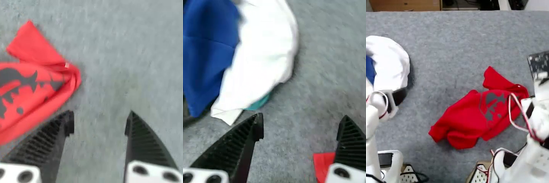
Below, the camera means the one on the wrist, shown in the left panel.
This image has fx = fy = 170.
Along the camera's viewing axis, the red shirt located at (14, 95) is 24cm out.
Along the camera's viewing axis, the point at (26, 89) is 25cm out.
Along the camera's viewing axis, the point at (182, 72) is 41cm out.
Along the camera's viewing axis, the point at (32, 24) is 29cm out.
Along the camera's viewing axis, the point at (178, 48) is 41cm out.
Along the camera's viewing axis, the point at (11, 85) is 24cm out.
